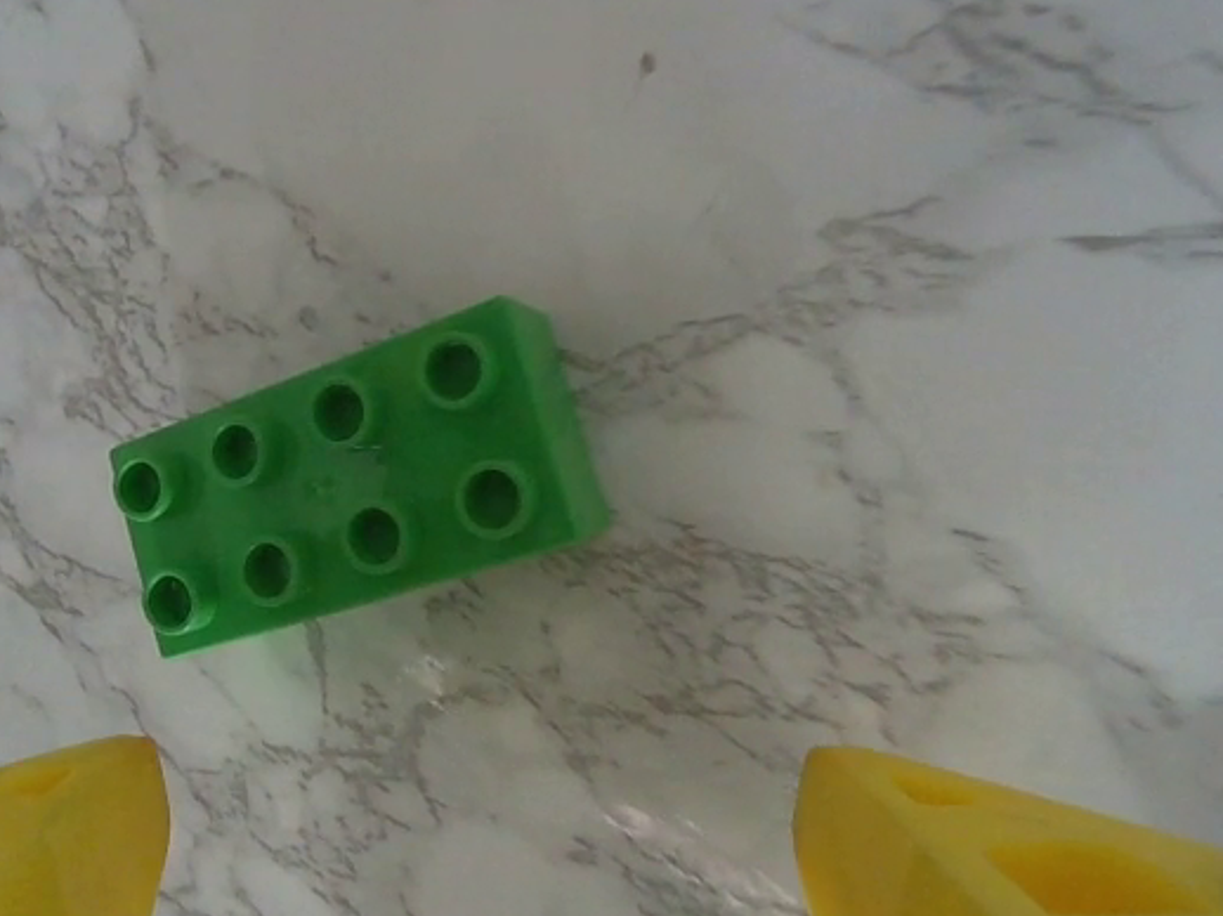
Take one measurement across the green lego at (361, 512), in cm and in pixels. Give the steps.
Real span ≈ 3.0 cm
Edges: (316, 369), (388, 597)
Span in pixels = √((388 − 316)² + (597 − 369)²) = 239 px
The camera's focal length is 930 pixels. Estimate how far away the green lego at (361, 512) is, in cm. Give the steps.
Distance from the camera = focal length × real span ÷ span in pixels = 930 × 3.0 ÷ 239 = 11.7 cm
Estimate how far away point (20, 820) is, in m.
0.07
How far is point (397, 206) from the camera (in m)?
0.14
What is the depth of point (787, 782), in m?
0.12
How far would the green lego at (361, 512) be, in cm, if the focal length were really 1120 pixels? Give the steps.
Distance from the camera = focal length × real span ÷ span in pixels = 1120 × 3.0 ÷ 239 = 14.1 cm
